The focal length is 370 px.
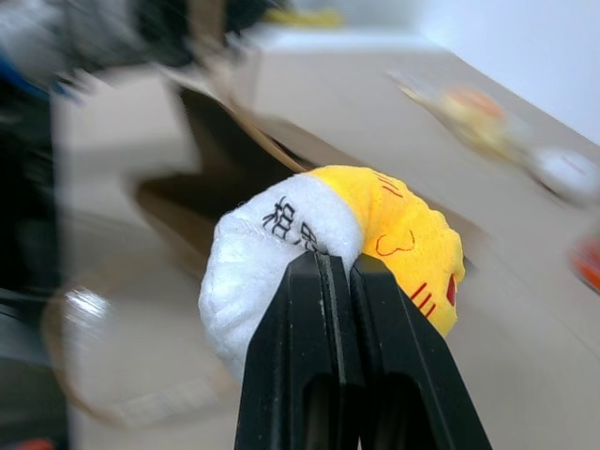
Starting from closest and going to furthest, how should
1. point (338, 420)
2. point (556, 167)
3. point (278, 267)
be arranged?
point (338, 420) → point (278, 267) → point (556, 167)

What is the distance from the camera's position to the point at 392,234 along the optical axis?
0.119 meters

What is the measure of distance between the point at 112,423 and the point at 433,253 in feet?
0.685

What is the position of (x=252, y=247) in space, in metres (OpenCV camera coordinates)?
(-0.012, 0.006, 0.103)

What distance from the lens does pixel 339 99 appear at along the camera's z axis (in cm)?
55.6

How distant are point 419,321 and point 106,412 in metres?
0.222

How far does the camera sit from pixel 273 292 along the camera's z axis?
3.70 inches

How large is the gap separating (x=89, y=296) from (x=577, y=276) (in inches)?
17.38

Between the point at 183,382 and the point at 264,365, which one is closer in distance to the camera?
the point at 264,365

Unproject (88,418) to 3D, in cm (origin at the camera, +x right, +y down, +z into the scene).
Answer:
(-12.2, 11.2, 21.5)

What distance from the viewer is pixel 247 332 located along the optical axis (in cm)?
8.9

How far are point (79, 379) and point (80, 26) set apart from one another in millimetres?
219

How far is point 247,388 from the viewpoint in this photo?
0.059 metres

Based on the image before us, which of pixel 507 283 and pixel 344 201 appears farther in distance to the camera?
pixel 507 283

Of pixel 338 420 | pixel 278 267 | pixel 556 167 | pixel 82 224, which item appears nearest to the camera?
pixel 338 420

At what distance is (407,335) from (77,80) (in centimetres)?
28.6

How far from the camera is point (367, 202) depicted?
0.113 m

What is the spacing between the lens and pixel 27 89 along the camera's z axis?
25.4 centimetres

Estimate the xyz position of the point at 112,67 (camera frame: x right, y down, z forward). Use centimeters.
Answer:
(-12.5, -10.9, 24.9)

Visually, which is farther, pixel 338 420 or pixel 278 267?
pixel 278 267

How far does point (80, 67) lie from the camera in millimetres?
246

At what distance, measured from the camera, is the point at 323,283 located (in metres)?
0.082

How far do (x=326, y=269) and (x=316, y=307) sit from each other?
2.0 cm
